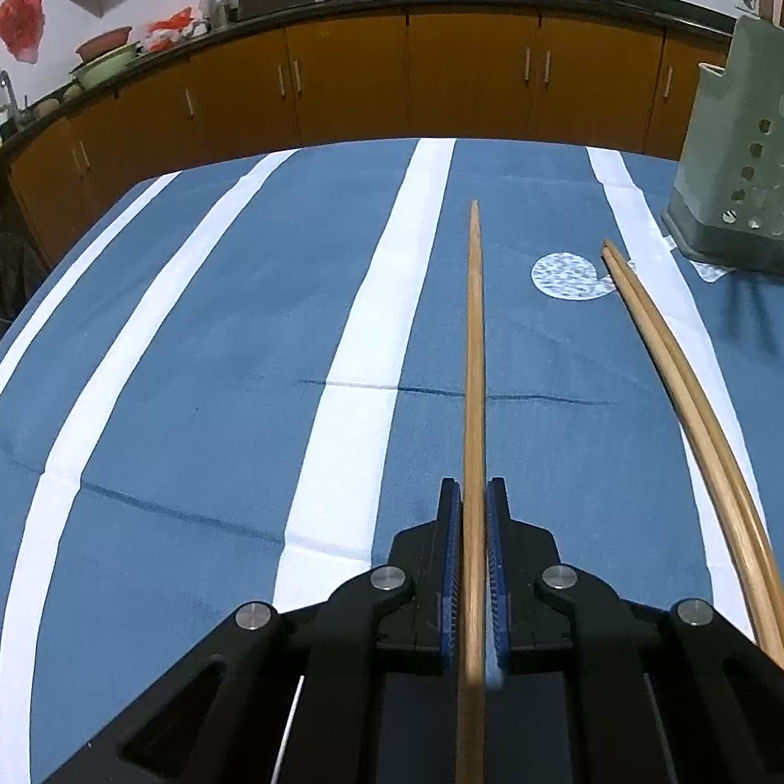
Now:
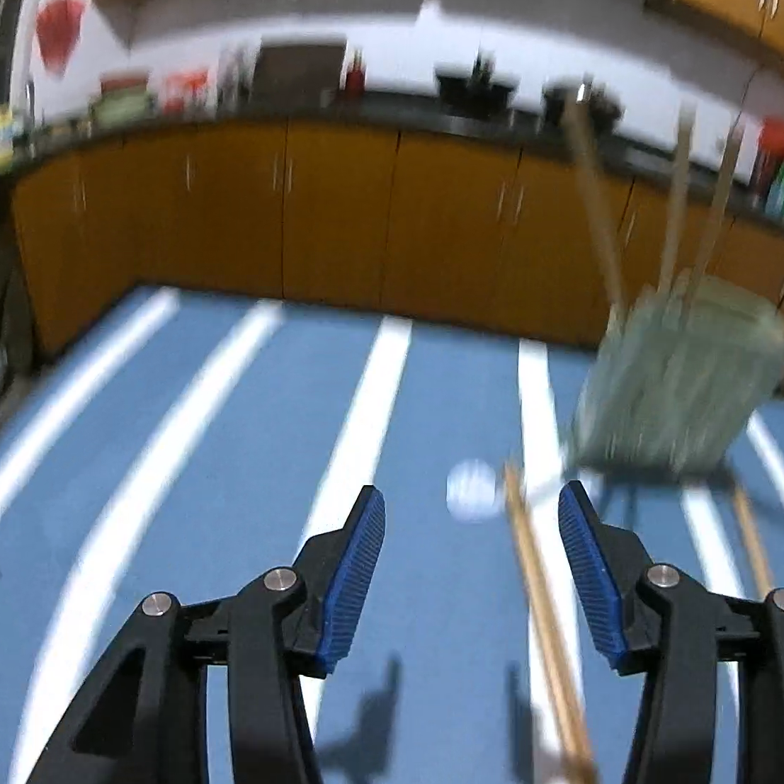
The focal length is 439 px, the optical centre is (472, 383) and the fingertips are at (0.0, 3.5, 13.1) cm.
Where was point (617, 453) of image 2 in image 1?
[733, 238]
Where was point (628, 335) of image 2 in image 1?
[734, 56]
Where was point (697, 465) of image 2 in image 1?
out of view
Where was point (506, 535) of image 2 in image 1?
[625, 328]
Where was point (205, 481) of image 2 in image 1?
[198, 326]
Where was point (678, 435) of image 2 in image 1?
out of view
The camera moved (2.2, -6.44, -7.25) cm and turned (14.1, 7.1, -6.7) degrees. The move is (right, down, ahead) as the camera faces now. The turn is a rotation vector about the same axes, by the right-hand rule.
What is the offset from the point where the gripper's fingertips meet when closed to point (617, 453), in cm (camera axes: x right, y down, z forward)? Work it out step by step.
Match in image 1: (733, 238)
Lens distortion: too large to triangulate
Depth: about 30.0 cm
Right of the camera: about 10.4 cm
Down from the camera: about 5.1 cm
From the fingertips = (right, down, depth) - fingertips = (10.4, 5.1, 30.0) - (0.0, 3.5, 13.1) = (10.4, 1.6, 16.9) cm
Between the fingers? no
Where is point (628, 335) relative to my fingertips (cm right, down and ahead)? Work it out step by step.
Match in image 1: (734, 56)
Lens distortion: too large to triangulate
Depth: about 25.3 cm
Right of the camera: about 9.4 cm
Down from the camera: about -2.9 cm
From the fingertips = (right, down, depth) - fingertips = (9.4, -2.9, 25.3) - (0.0, 3.5, 13.1) = (9.4, -6.4, 12.2) cm
Between the fingers? no
